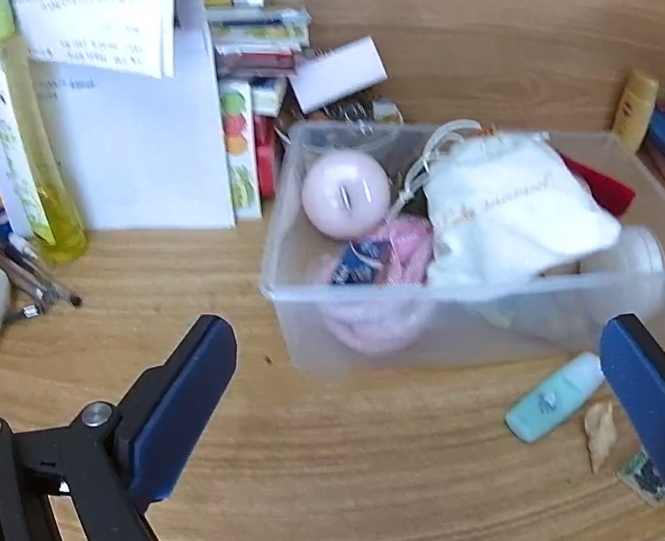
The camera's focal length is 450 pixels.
What depth would a depth sensor at the camera report for the point at x=183, y=165 (cm)?
Answer:
roughly 31.0 cm
How far is the point at x=564, y=50 from where the picture was taken (cm)?
Answer:
roughly 36.9 cm
Does the point at x=121, y=255 fall at a range of less than 50 cm from the camera?
Answer:
yes
Estimate the distance between the camera and the point at x=545, y=398. [cm]
Answer:
roughly 22.0 cm
The point at x=78, y=301 to the point at x=640, y=120, how far (cm)?
Answer:
roughly 54.0 cm
What is the distance between the camera and the point at x=640, y=120 (cm)?
Answer:
roughly 36.8 cm
The point at x=183, y=165 to the point at x=160, y=294, how far (cm)?
Answer:
roughly 9.3 cm
If I'm looking through this camera, how far away is the point at x=160, y=294 (cm)?
Answer:
roughly 29.7 cm
